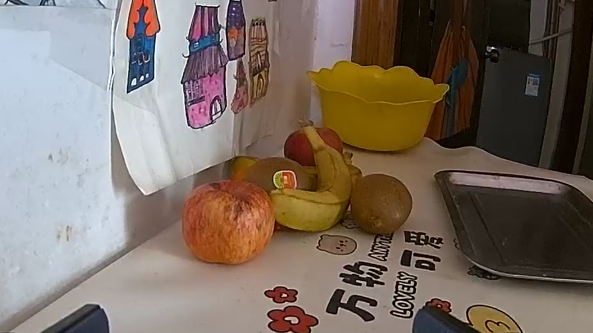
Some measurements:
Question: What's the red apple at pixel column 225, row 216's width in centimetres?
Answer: 6.6 cm

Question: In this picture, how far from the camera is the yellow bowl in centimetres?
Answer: 65.1 cm

